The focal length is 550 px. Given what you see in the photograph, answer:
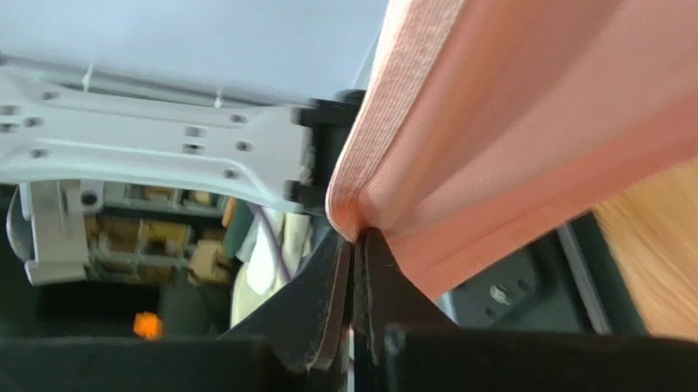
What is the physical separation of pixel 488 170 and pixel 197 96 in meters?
0.624

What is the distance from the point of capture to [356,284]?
0.346ft

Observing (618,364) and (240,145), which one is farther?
(240,145)

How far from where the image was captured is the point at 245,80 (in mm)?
712

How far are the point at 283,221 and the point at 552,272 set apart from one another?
53.0 cm

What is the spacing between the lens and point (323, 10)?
2.138 feet

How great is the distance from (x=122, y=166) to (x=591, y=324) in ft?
0.917

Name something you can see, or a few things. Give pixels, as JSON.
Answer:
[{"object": "folded hem", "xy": [607, 64]}]

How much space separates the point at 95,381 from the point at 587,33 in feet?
0.463

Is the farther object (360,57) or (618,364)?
(360,57)

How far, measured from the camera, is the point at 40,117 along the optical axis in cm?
31.1

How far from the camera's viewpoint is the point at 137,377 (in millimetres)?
33

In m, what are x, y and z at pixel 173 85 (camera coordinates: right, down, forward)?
(-0.223, -0.142, 0.699)

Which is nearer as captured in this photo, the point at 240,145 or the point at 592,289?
the point at 592,289

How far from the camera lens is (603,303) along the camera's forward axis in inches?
11.62

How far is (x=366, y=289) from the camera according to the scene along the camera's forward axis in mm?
99

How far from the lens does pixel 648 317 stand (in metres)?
0.265

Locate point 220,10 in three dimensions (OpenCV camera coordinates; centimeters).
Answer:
(-14.7, -21.3, 62.6)
